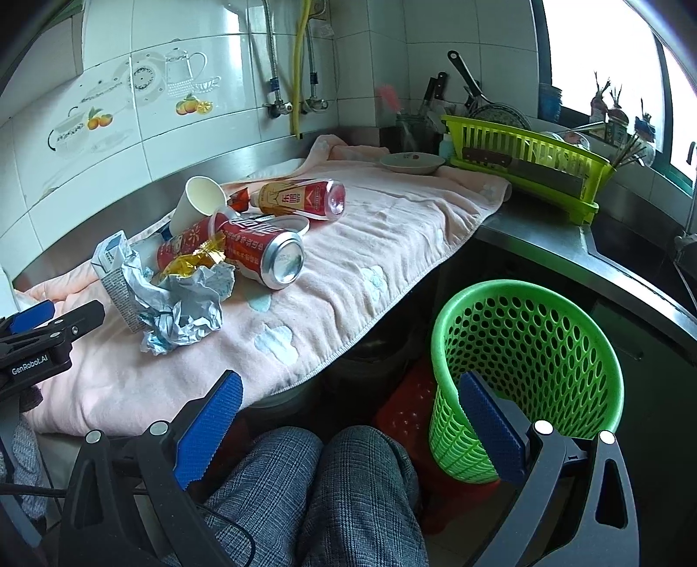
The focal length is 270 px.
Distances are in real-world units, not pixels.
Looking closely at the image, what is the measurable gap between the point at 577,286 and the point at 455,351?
0.267 m

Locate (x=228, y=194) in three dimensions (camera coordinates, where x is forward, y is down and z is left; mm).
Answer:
(567, -247, 286)

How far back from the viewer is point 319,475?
258mm

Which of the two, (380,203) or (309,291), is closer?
(309,291)

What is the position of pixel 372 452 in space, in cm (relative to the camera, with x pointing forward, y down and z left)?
(26.9, 17.7, -2.8)

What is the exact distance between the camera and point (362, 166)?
0.672m

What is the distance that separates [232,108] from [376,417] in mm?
793

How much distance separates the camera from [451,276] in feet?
1.893

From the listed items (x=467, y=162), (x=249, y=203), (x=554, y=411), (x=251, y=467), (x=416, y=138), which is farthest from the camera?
(x=416, y=138)

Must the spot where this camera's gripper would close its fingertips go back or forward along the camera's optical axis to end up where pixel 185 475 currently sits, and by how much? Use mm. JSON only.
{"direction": "back", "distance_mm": 72}

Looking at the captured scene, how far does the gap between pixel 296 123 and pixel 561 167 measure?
0.723 meters

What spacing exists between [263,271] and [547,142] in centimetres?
60.4

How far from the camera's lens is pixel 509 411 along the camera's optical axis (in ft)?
0.236

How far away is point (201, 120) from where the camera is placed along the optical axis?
0.480 metres

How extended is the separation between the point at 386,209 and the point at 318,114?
54.8 centimetres

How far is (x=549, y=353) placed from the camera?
0.332 metres

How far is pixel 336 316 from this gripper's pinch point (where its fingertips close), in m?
0.148

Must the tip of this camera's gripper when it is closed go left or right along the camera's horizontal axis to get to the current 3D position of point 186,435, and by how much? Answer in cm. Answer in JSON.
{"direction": "left", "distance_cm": 5.0}

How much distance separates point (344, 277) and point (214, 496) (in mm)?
299

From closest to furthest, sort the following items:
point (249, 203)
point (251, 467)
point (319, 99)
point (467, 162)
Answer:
point (251, 467) < point (249, 203) < point (467, 162) < point (319, 99)

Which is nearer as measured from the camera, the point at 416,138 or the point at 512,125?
the point at 512,125

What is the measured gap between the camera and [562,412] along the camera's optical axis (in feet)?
0.920

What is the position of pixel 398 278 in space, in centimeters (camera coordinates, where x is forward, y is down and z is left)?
(34.1, -2.4, -6.5)

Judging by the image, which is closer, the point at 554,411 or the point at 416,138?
the point at 554,411

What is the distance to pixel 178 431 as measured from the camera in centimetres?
6.3

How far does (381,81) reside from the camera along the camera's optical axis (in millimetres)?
649

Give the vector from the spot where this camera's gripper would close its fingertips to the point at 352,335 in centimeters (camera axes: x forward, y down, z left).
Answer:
(15.9, 0.5, -0.4)
